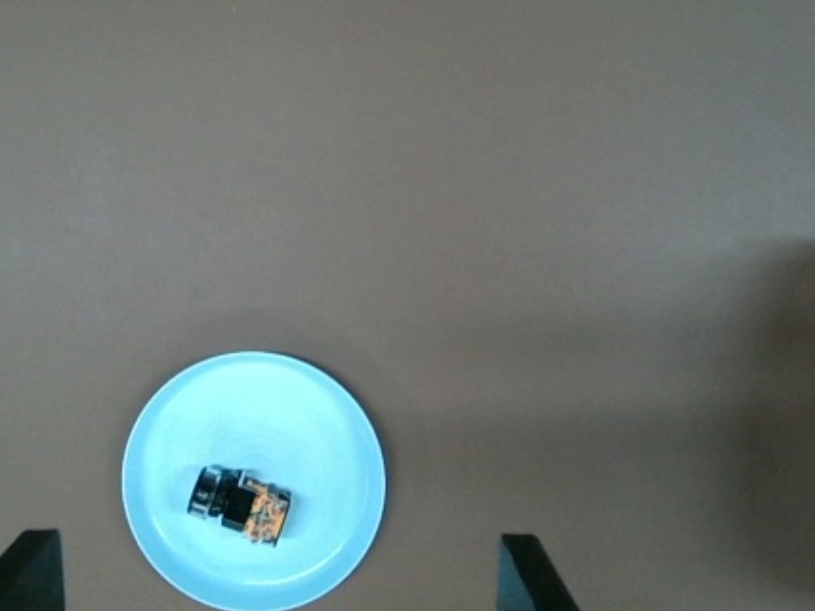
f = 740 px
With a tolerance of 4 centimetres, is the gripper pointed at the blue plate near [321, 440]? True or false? False
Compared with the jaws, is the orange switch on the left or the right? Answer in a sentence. The side of the gripper that the orange switch is on is the left.
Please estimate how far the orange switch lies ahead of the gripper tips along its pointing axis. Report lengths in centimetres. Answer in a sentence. The fingertips would draw even with the orange switch after a forward move of 33.3 centimetres.
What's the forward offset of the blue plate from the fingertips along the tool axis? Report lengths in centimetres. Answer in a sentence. Projected onto the approach axis, the distance from the fingertips to the blue plate comes to 35.9 centimetres.
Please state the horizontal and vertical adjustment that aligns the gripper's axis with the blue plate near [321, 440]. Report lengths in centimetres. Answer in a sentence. In the gripper frame, pointing the fingers straight at the blue plate near [321, 440] calls for a shift of 0.6 centimetres right and 7.3 centimetres down.
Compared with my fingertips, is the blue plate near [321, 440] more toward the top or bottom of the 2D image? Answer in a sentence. The blue plate near [321, 440] is nearer the top of the 2D image than the fingertips.
